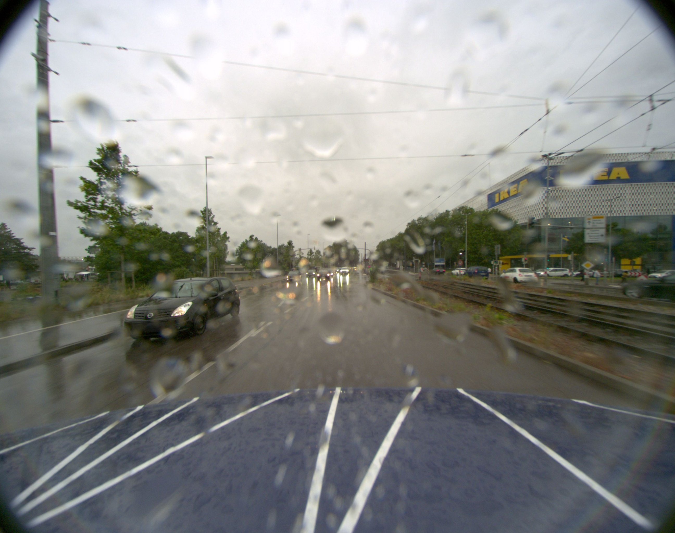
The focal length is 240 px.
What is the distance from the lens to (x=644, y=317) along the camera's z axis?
832 cm

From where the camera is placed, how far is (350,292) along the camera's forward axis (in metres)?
15.6

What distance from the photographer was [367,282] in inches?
882

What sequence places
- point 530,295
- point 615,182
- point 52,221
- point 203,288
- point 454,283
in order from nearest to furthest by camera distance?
point 203,288, point 52,221, point 530,295, point 454,283, point 615,182

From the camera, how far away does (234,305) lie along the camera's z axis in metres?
8.02

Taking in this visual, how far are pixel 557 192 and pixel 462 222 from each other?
28.3m

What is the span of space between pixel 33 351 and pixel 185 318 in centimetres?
316

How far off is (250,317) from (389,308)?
526 centimetres

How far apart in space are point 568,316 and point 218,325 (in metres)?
11.8

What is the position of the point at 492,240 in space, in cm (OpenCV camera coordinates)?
(3740, -688, 5772)

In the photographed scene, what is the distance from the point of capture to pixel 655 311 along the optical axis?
9124mm

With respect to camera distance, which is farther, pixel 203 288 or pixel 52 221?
pixel 52 221

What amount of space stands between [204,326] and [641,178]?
10563cm

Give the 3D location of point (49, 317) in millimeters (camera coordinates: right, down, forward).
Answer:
(-10383, 1736, 8517)

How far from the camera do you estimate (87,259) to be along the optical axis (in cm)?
6375

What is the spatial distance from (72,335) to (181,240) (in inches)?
2374

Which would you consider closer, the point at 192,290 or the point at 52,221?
the point at 192,290

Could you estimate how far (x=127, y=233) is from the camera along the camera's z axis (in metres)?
12.9

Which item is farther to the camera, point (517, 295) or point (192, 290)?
point (517, 295)

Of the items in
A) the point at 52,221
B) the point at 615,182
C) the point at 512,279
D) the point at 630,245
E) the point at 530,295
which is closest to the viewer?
the point at 52,221

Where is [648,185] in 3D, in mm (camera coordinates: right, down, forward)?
(83038, -22378, 63468)

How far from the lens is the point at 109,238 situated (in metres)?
12.8

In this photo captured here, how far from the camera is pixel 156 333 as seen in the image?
17.2 feet
